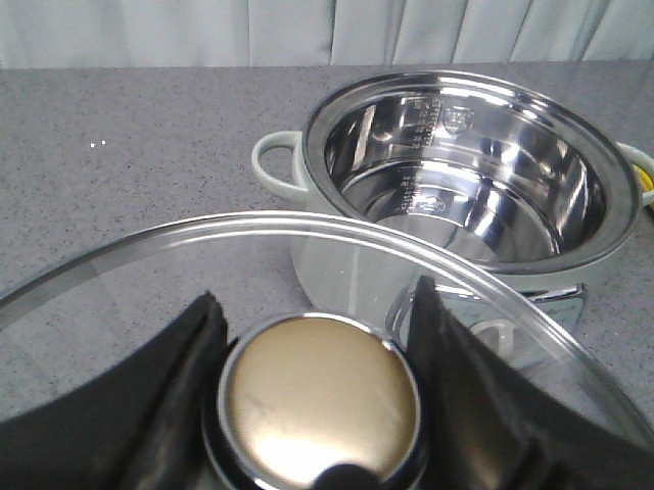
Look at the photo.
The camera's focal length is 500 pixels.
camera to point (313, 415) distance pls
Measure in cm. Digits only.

9.2

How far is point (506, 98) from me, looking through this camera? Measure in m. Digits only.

0.430

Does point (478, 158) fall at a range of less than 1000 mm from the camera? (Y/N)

Y.

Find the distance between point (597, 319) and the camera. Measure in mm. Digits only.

424

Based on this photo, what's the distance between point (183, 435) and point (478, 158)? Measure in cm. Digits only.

41.6

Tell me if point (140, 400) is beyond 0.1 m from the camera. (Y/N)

N.

